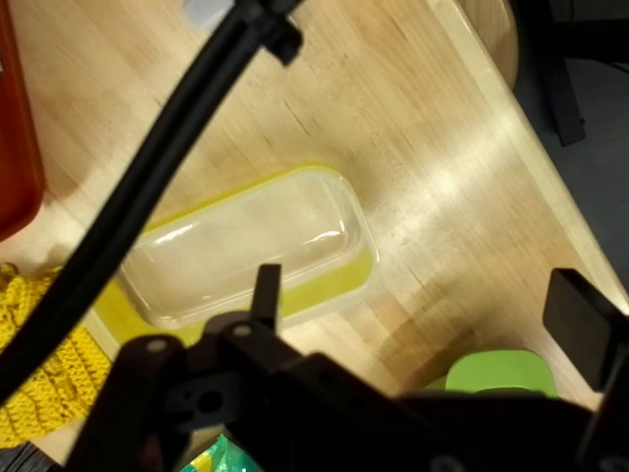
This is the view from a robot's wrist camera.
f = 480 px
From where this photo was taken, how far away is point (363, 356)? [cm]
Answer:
47.7 cm
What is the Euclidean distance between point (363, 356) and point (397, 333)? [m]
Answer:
0.043 m
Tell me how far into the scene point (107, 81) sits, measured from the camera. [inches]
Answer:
15.1 in
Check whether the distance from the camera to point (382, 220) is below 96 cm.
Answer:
yep
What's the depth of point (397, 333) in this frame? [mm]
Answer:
465 mm
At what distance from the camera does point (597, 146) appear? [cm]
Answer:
137.9 cm
